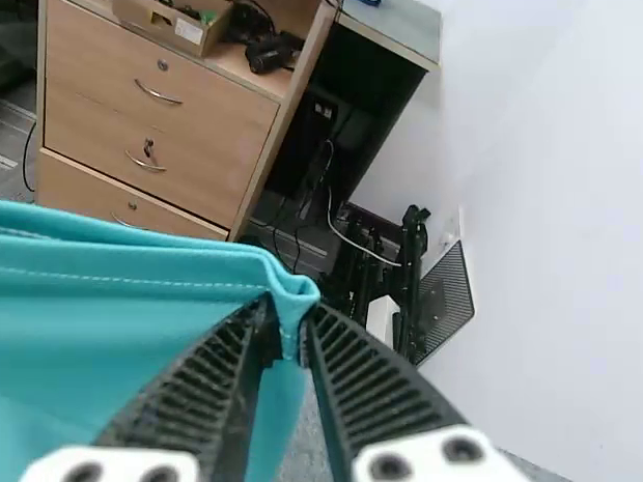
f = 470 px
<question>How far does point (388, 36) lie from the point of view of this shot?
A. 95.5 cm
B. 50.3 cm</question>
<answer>A</answer>
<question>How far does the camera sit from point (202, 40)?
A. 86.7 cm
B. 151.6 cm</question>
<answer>A</answer>
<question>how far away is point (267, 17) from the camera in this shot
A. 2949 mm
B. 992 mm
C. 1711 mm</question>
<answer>B</answer>
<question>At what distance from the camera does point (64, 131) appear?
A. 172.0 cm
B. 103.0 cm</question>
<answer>B</answer>
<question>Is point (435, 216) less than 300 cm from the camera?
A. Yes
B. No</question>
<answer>A</answer>
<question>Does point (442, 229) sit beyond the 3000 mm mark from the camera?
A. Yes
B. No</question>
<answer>B</answer>
